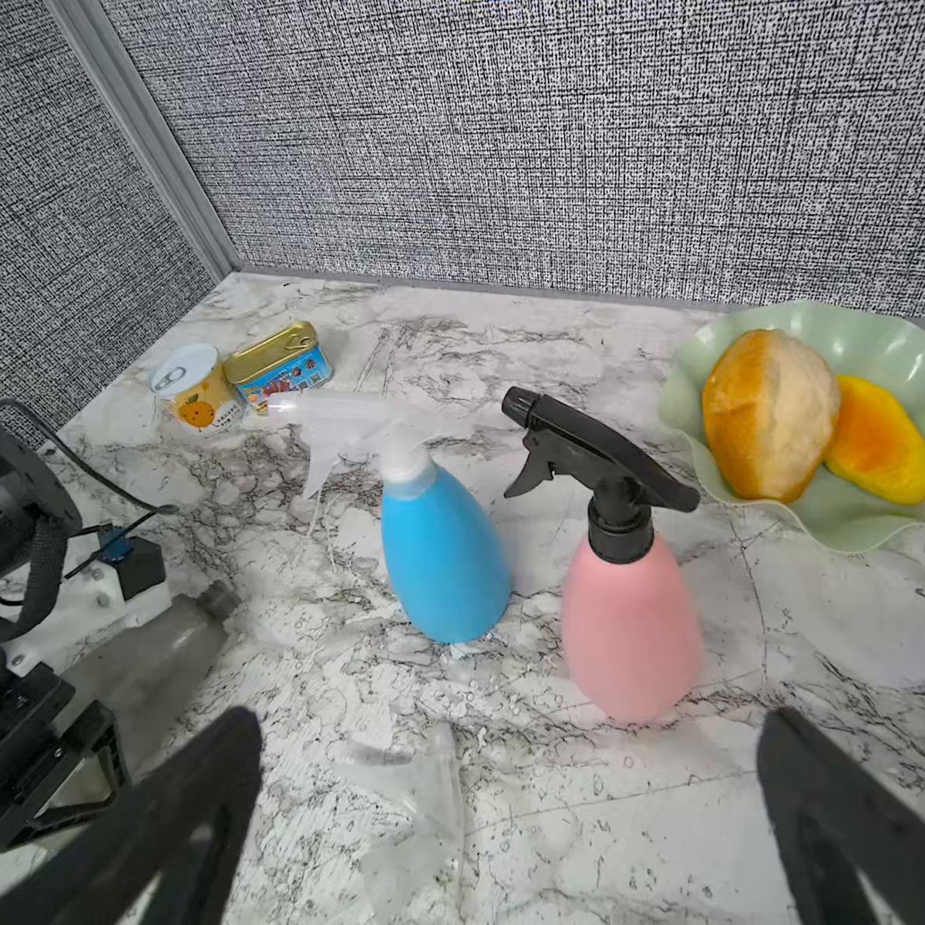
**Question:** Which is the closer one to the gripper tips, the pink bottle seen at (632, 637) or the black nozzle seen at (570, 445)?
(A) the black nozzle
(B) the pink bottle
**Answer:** A

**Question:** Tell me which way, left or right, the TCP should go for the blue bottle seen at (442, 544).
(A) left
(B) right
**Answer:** A

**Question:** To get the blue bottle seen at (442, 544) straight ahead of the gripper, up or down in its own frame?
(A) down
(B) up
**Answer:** A

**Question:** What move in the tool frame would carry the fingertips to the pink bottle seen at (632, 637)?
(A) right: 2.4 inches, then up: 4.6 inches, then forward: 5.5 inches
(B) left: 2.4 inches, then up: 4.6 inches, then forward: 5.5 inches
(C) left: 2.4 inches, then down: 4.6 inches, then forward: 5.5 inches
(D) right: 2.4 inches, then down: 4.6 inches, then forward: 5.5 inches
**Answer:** D

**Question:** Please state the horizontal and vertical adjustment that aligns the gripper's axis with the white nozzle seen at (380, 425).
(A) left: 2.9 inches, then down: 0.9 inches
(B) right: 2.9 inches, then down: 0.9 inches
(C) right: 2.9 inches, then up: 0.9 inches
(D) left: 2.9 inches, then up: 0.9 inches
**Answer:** A

